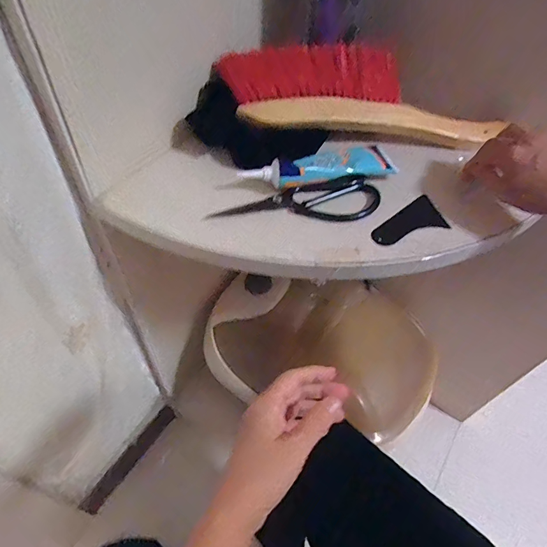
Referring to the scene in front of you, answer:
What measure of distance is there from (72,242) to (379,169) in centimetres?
35.9

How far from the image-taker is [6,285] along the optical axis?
0.42 metres

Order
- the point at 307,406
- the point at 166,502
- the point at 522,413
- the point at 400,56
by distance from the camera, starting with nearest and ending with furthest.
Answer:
the point at 307,406, the point at 400,56, the point at 522,413, the point at 166,502

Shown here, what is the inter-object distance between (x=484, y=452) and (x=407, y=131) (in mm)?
708

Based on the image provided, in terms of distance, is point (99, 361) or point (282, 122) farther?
point (99, 361)

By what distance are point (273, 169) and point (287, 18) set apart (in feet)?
0.68

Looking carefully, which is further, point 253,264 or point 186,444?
point 186,444

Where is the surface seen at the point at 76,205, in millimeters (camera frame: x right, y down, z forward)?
(-217, -75, 439)

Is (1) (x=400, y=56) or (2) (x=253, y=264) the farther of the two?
(1) (x=400, y=56)

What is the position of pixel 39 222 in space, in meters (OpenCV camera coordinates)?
(-0.238, -0.052, 0.407)

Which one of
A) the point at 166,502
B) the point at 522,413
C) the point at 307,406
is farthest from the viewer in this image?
the point at 166,502

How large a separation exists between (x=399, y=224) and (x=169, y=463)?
80.6 centimetres

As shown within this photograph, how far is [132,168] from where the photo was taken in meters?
0.47

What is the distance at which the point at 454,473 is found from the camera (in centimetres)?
90.3

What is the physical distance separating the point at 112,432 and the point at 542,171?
0.81m

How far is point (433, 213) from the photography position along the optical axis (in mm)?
448

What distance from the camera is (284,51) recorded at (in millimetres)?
481

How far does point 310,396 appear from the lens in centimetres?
35.3

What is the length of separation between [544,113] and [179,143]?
0.41 m

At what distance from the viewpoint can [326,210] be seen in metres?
0.44

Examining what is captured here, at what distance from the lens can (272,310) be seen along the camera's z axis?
0.77 metres

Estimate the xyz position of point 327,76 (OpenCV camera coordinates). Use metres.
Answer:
(0.066, -0.240, 0.486)

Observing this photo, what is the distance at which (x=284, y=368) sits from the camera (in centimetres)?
77.5
